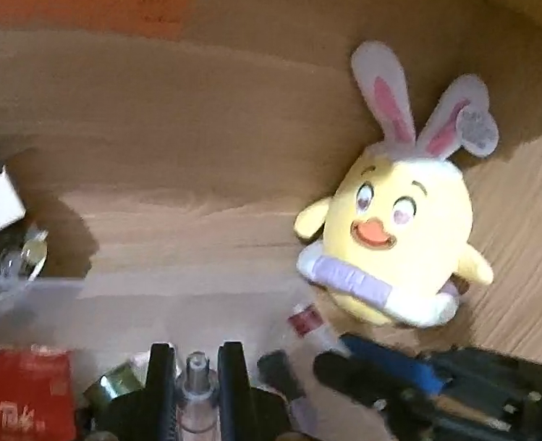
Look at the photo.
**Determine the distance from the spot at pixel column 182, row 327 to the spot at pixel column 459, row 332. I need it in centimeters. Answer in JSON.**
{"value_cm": 32.2}

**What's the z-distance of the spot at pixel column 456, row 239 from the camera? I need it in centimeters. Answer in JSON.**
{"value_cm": 40.3}

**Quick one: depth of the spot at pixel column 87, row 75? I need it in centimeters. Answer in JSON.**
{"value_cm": 30.7}

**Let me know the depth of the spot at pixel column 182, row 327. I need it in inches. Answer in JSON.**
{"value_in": 13.3}

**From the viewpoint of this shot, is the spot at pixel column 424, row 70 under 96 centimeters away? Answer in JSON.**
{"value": true}

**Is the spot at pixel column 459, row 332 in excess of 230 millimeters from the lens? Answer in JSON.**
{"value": true}

